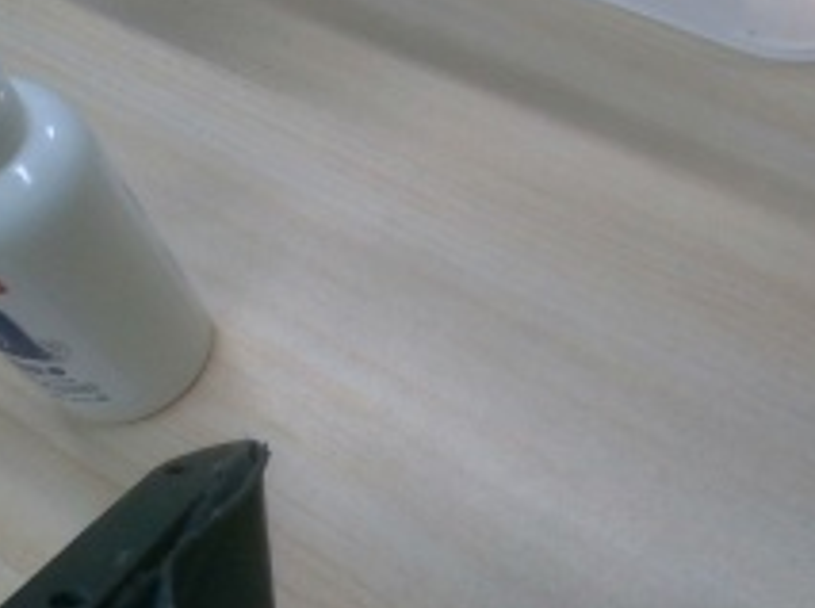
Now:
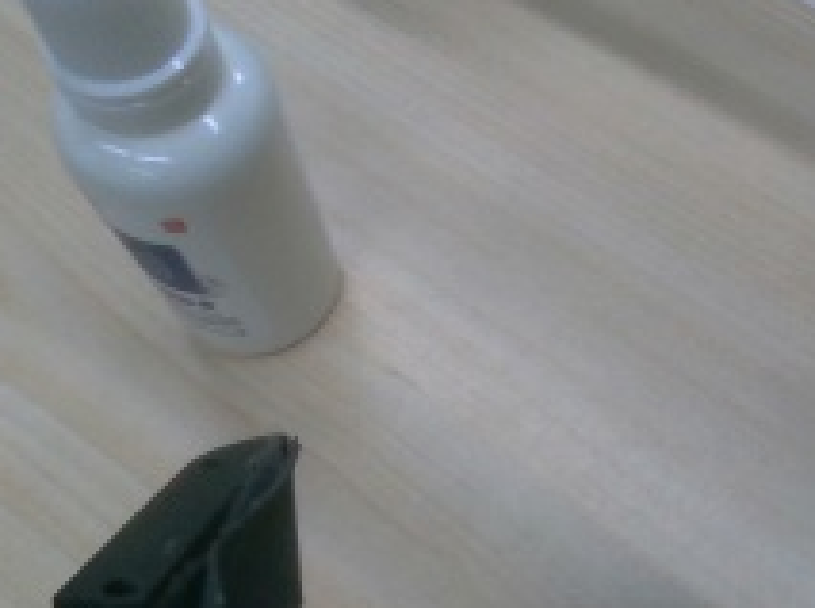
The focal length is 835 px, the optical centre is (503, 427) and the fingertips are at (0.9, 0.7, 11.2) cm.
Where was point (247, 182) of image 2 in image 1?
[70, 234]
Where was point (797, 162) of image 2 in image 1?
[672, 176]
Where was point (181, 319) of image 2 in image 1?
[42, 392]
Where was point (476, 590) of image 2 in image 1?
out of view
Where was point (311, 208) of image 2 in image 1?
[163, 261]
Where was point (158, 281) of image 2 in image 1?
[4, 352]
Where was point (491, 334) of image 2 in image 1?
[371, 377]
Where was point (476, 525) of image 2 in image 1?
[363, 576]
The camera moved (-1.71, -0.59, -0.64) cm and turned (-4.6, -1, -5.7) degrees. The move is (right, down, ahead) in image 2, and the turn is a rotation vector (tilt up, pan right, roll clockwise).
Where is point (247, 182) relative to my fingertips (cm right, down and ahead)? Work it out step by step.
Match in image 1: (70, 234)
Lens distortion: small
With the camera's turn undone = (70, 234) rotated by (4.6, 1, 5.7) degrees = (103, 122)
Disparity in x = 103 - 247 = -144 px
Pixels from centre = 103 - 503 = -400 px
Depth = (focal length * move right - pixels from centre * move ahead) / disparity = (835 * (-1.71) - (-400) * (-0.64)) / (-144) = (-1427.85 - 256) / (-144) = -1683.85 / (-144) = 11.7 cm
Right of the camera = (x - centre x) * depth / focal length = (247 - 503) * 11.7 / 835 = -3.6 cm
Down from the camera = (y - centre y) * depth / focal length = (182 - 427) * 11.7 / 835 = -3.4 cm
From the fingertips = (right, down, depth) - fingertips = (-3.6, -3.4, 11.7) - (0.9, 0.7, 11.2) = (-4.5, -4.1, 0.5) cm
Between the fingers? no
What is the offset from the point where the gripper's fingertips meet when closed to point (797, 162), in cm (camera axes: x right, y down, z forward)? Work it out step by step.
Match in image 1: (672, 176)
Lens distortion: small
With the camera's turn undone = (672, 176) rotated by (4.6, 1, 5.7) degrees = (720, 119)
Disparity in x = 720 - 797 = -77 px
Pixels from centre = 720 - 503 = 217 px
Depth = (focal length * move right - pixels from centre * move ahead) / disparity = (835 * (-1.71) - 217 * (-0.64)) / (-77) = (-1427.85 - (-138.88)) / (-77) = -1288.97 / (-77) = 16.7 cm
Right of the camera = (x - centre x) * depth / focal length = (797 - 503) * 16.7 / 835 = 5.9 cm
Down from the camera = (y - centre y) * depth / focal length = (162 - 427) * 16.7 / 835 = -5.3 cm
From the fingertips = (right, down, depth) - fingertips = (5.9, -5.3, 16.7) - (0.9, 0.7, 11.2) = (5.0, -6.0, 5.5) cm
Between the fingers? no
